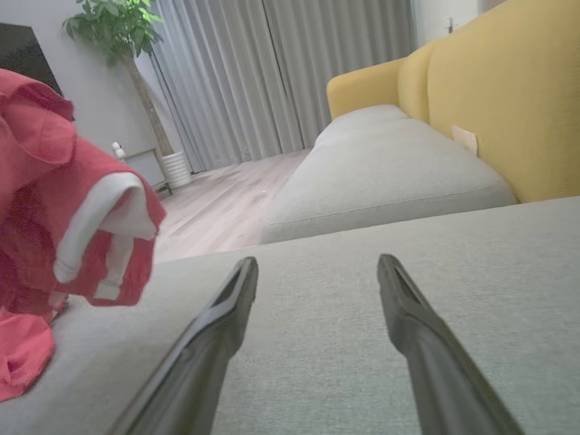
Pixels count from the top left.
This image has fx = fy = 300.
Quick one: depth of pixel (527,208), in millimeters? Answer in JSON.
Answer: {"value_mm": 366}
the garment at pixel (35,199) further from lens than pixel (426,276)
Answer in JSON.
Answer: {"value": false}
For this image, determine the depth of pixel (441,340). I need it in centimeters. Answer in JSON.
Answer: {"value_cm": 6.6}
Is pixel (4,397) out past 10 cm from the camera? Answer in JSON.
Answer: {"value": true}
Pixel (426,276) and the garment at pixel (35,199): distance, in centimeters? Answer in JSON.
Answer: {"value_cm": 31.5}
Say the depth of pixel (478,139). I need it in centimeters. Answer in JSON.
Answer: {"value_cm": 78.8}
